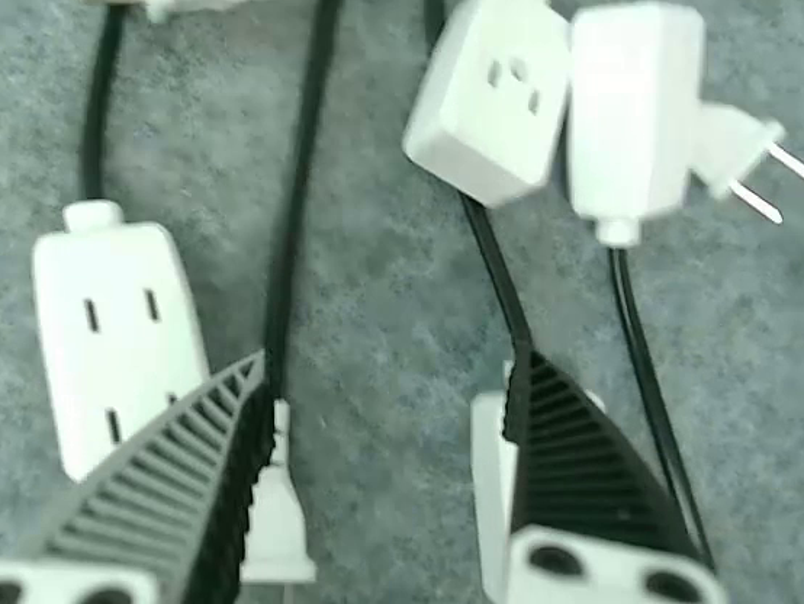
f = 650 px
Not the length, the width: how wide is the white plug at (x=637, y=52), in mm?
33
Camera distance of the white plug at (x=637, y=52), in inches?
6.1
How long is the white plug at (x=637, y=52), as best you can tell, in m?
0.059
